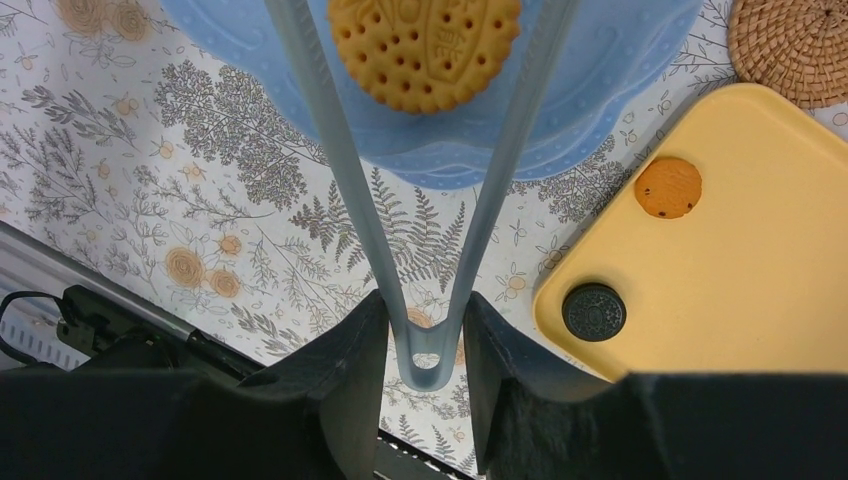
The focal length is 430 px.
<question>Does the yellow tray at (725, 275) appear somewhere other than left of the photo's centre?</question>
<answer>yes</answer>
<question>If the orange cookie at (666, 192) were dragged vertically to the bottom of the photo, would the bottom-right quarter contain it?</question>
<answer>yes</answer>
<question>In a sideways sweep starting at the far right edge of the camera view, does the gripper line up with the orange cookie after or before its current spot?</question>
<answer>before</answer>
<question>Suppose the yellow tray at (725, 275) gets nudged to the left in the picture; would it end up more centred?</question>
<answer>yes</answer>
